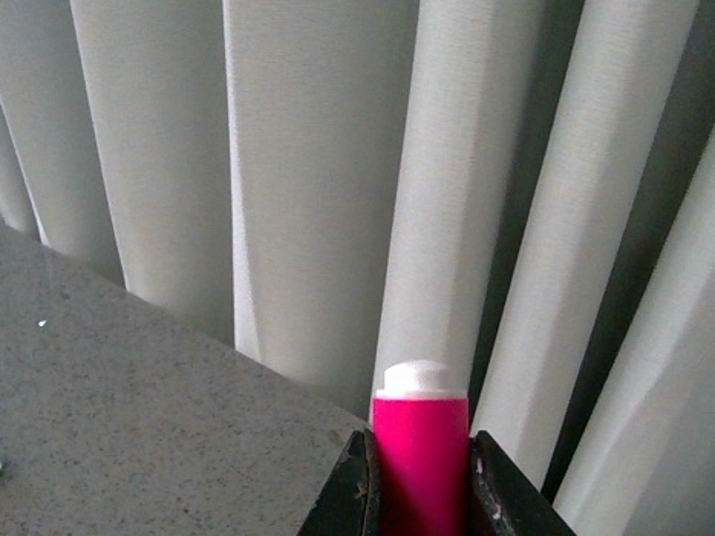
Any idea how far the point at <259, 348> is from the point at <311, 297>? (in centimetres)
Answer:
6.7cm
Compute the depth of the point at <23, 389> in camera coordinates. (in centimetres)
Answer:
41.9cm
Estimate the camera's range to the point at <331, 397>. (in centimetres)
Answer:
45.3cm
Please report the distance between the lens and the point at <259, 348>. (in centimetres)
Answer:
44.8cm
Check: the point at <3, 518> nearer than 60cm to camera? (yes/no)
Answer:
yes
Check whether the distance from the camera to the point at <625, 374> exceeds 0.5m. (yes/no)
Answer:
no
